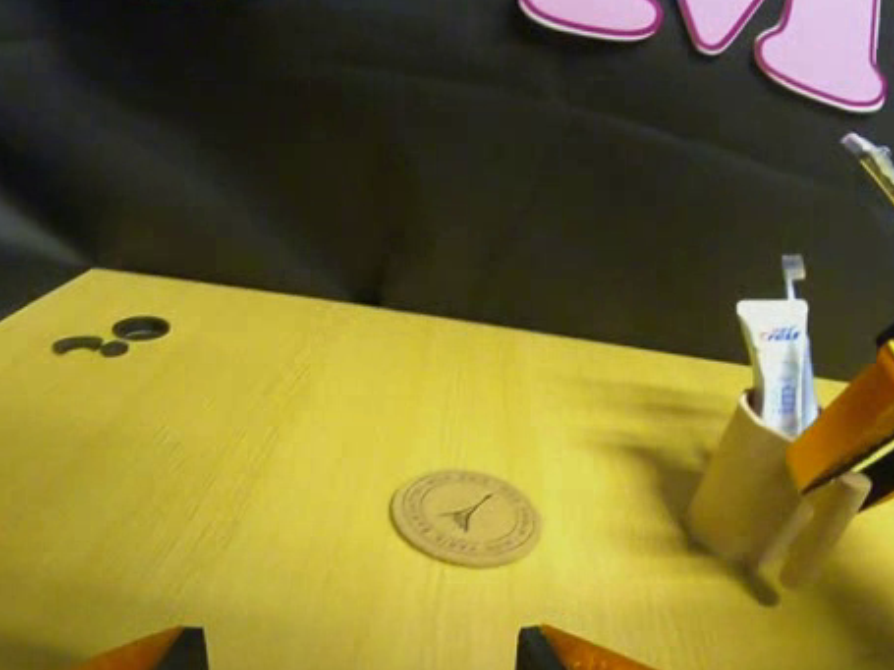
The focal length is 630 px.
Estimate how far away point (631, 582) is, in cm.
30.1
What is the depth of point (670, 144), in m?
0.473
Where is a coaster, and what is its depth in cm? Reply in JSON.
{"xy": [464, 515], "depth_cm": 34.4}
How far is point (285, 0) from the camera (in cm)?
42.9
